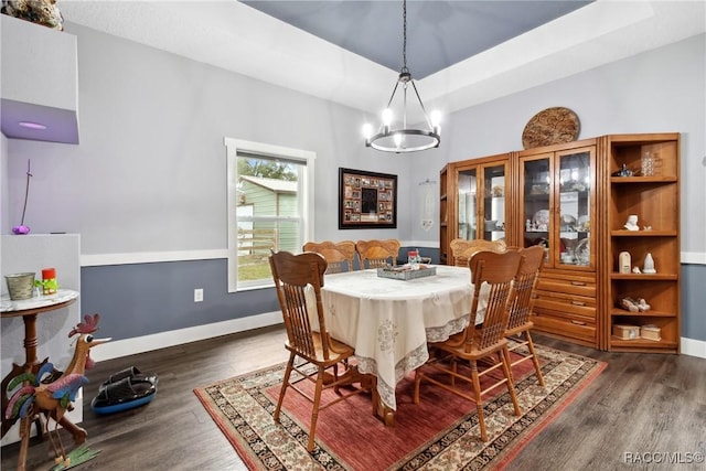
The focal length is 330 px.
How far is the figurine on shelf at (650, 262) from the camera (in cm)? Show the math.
Opposite edges: (648, 252), (652, 274)
Real size ≈ 20.7 cm
Size in pixels = √((652 - 648)² + (274 - 252)²) = 22 px
Distance = focal length · real size / size in pixels = 330 · 20.7 / 22 = 310.5 cm
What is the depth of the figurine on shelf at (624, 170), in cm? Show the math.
Opposite edges: (612, 172), (634, 173)
Real size ≈ 20.8 cm
Size in pixels = √((634 - 612)² + (173 - 172)²) = 22 px
Distance = focal length · real size / size in pixels = 330 · 20.8 / 22 = 312.0 cm
